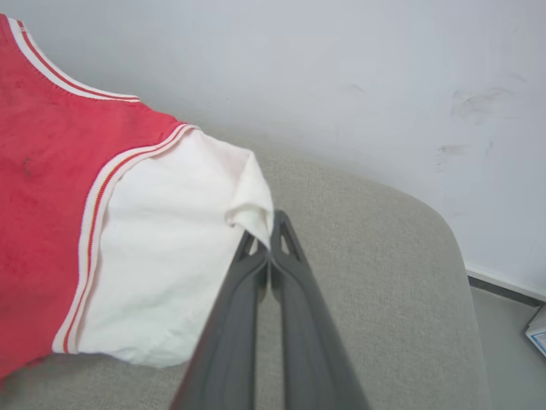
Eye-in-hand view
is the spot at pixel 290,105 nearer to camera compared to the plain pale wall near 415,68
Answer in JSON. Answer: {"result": false}
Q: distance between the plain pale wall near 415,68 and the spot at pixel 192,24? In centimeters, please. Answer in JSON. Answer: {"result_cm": 37.9}
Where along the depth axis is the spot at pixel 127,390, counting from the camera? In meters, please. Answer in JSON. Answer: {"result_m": 0.210}
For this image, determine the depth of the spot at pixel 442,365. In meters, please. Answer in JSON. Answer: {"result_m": 0.283}
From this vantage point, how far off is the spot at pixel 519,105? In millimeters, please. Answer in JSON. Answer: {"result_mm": 434}
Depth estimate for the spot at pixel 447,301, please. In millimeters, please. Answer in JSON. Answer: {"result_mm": 334}
